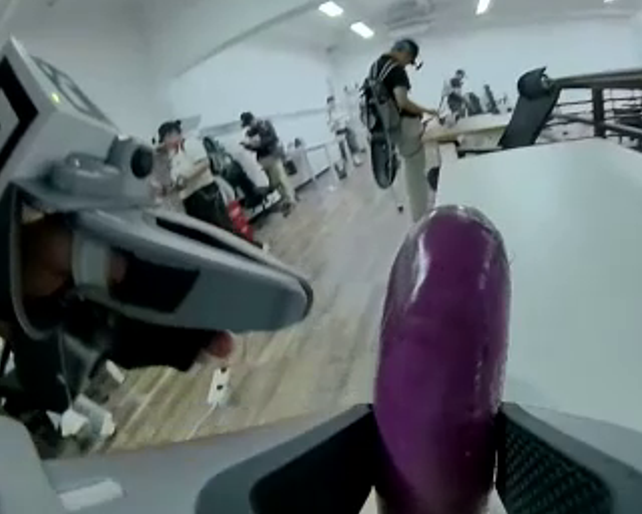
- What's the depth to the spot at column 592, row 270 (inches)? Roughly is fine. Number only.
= 11
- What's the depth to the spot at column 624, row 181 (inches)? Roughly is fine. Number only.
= 17
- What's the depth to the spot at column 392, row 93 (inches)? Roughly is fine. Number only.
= 83
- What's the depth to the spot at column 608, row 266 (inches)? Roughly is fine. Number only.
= 10
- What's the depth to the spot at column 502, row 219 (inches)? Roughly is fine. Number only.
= 19
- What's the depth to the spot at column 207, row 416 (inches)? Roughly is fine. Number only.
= 62
